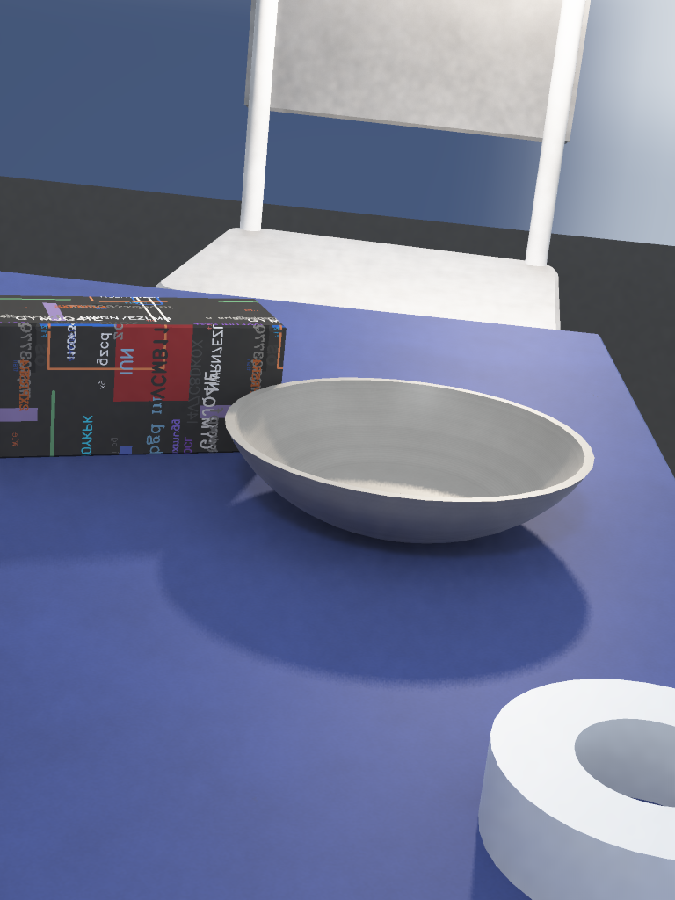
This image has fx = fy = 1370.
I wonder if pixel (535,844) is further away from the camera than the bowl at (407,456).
Nope
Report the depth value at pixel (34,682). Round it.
Approx. 32 centimeters
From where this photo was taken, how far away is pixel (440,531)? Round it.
Approx. 39 centimeters
